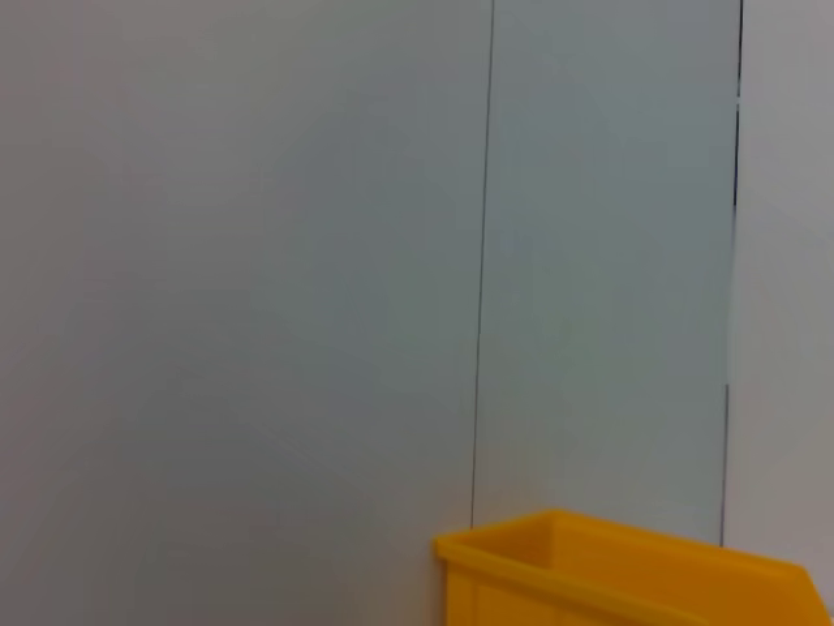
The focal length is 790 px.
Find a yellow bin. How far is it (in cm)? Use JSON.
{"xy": [626, 573], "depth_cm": 55.8}
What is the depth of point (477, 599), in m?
0.497
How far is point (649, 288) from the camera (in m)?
0.715
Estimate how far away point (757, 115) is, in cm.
81.5
